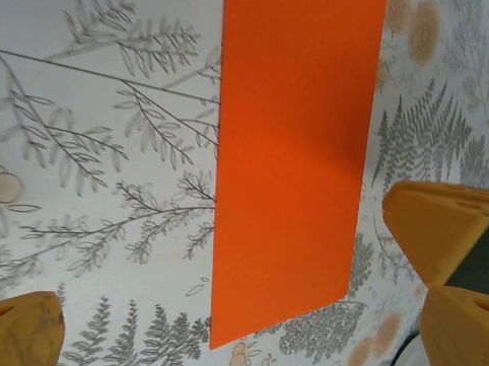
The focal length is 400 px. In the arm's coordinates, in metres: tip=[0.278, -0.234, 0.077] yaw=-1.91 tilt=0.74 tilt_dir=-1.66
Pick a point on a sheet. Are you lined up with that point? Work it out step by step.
Sheet: at (293, 121)
Going straight down, the gripper lands at: (115, 221)
Error right in the picture ~ 0.093 m
Error up in the picture ~ 0.024 m
Picture right, in the arm's axes = (cos(yaw), sin(yaw)) = (cos(-1.91), sin(-1.91)) = (-0.333, -0.943)
Picture up, in the arm's axes = (-sin(yaw), cos(yaw)) = (0.943, -0.333)
Move = error right * picture right + error up * picture up = 0.093 * (-0.333, -0.943) + 0.024 * (0.943, -0.333) = (-0.008, -0.096) m
Goal = tip + move = (0.278, -0.234) + (-0.008, -0.096) = (0.270, -0.330) m
Length of the move = sqrt((-0.008)**2 + (-0.096)**2) = 0.096 m
Lined up (within 0.02 m)? 0.096 >= 0.02, so no
